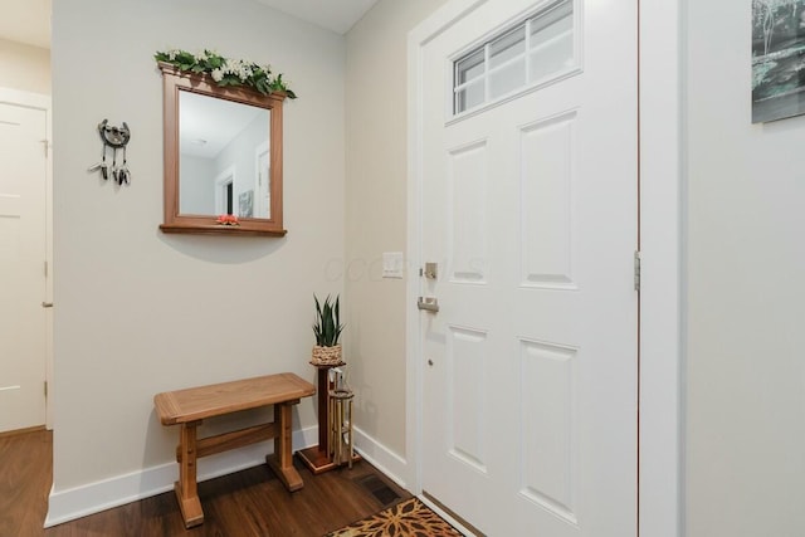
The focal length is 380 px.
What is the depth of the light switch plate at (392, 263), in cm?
213.1
